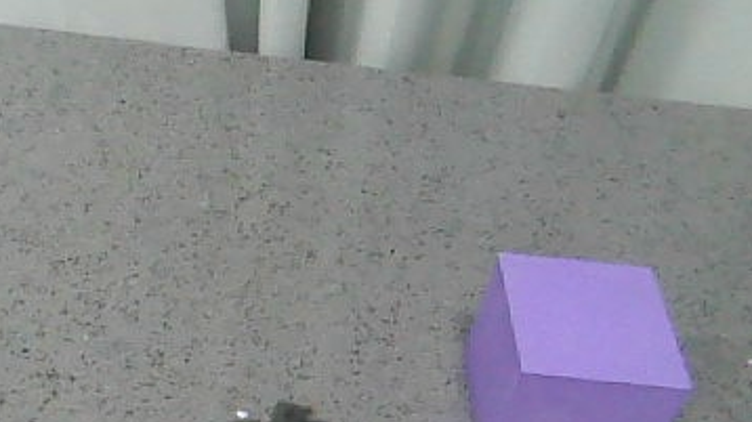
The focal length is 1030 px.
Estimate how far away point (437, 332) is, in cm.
45.2
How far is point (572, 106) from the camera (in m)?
0.581
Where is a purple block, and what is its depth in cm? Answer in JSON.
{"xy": [576, 364], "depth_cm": 36.6}
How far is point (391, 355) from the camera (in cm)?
43.9
